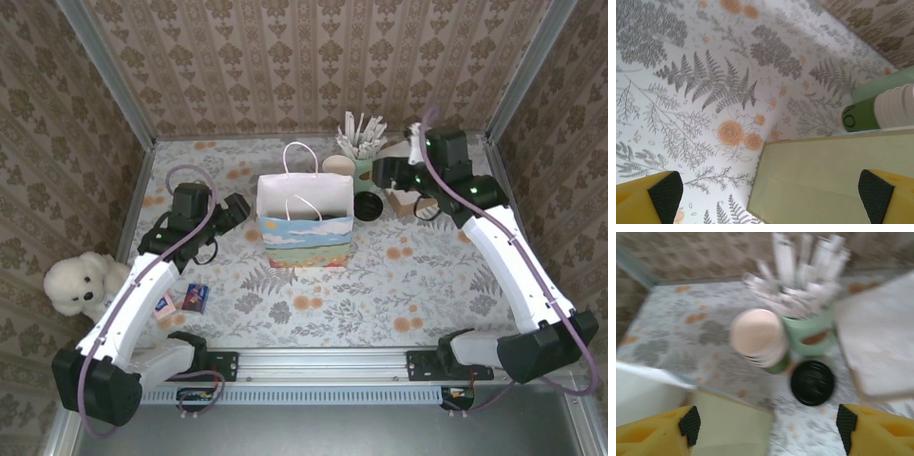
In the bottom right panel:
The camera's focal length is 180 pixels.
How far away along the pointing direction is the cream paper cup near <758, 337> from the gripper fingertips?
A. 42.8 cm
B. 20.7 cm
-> B. 20.7 cm
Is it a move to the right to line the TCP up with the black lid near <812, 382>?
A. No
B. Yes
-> B. Yes
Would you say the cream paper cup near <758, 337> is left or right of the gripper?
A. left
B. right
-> A. left
